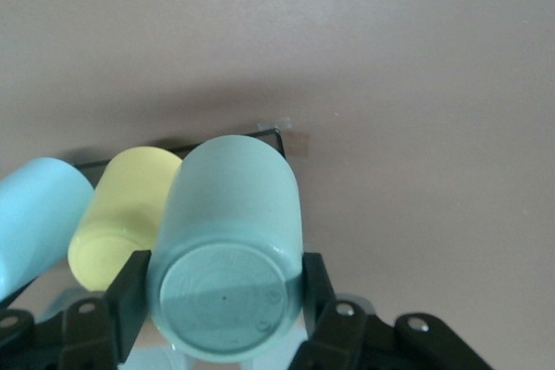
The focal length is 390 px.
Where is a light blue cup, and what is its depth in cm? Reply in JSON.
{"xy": [225, 273], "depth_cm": 13.5}
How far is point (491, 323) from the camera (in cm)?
41.0
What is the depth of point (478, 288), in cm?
40.0
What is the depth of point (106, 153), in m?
0.370
